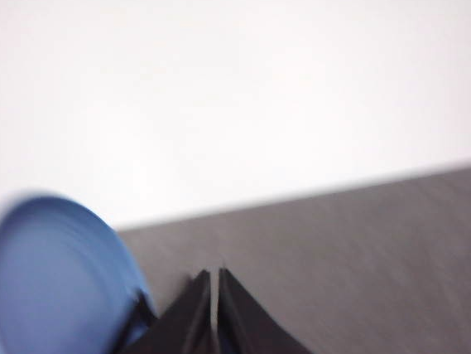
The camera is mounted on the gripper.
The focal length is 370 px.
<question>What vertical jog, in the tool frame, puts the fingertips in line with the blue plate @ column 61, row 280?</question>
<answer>Down: 5.1 inches.</answer>
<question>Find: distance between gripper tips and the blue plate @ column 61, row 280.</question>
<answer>About 10.5 inches.</answer>
